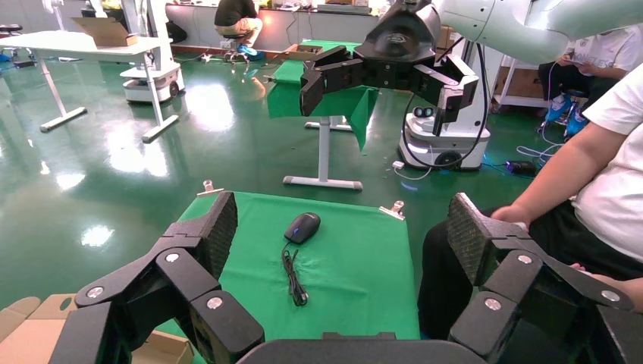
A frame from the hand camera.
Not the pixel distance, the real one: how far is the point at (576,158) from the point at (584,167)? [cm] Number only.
2.3

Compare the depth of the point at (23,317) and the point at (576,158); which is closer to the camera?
point at (23,317)

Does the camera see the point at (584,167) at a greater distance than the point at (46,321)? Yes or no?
Yes

